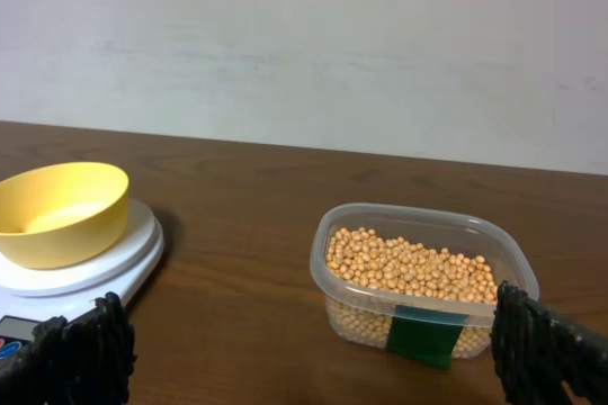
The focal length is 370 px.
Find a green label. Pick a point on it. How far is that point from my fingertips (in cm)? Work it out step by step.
Where the fingertips would meet: pixel (303, 334), depth ≈ 9.5 cm
Green label: pixel (421, 341), depth ≈ 26.0 cm
Forward = object depth − fingertip depth = 26.0 − 9.5 = 16.5 cm
Right of the fingertips ≈ 8.4 cm
Down from the fingertips ≈ 6.6 cm
Straight-line distance = √(forward² + right² + down²) = √(16.5² + 8.4² + 6.6²) = 19.7 cm
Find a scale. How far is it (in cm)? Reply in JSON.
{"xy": [6, 297], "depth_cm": 29.2}
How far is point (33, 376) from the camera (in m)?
0.064
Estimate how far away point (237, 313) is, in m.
0.313
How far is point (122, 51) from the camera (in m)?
0.585
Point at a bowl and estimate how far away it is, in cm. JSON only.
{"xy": [48, 215], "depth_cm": 34.5}
